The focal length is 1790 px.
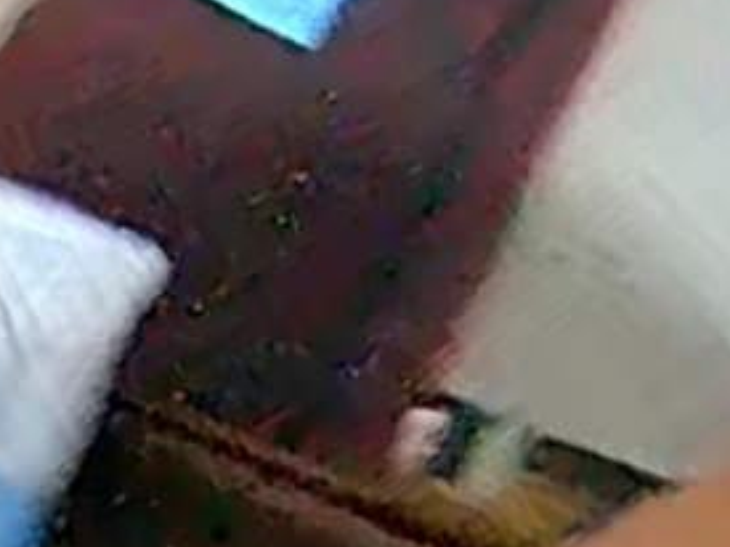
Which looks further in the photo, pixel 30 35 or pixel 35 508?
pixel 30 35

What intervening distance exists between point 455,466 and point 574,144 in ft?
0.42

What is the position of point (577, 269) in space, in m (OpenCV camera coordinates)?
(0.078, -0.002, 0.662)

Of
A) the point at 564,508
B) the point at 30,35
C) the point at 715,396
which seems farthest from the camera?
the point at 30,35

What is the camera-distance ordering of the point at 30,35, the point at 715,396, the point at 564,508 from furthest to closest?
the point at 30,35 > the point at 715,396 > the point at 564,508

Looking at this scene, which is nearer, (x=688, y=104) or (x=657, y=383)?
(x=688, y=104)

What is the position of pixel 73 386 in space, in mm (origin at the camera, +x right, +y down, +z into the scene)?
(-96, 37, 590)

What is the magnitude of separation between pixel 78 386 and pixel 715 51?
234 millimetres

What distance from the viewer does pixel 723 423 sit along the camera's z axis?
65.0cm

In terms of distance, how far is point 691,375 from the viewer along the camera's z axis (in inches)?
25.57

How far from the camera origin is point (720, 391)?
2.118 feet

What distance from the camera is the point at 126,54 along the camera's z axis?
27.88 inches

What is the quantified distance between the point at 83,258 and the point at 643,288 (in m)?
0.20

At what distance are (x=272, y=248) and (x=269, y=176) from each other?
0.03m

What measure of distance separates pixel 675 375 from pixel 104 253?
0.21 m

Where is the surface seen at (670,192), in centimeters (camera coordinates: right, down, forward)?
(10.5, -2.8, 61.4)

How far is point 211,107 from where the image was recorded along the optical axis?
70.6cm

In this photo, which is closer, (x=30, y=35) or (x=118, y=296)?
(x=118, y=296)

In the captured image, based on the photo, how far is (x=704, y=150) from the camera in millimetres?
594

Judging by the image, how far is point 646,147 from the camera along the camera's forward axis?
2.010ft

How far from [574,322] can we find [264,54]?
159 millimetres

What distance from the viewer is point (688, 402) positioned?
65.8 centimetres

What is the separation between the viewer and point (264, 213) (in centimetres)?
71.0
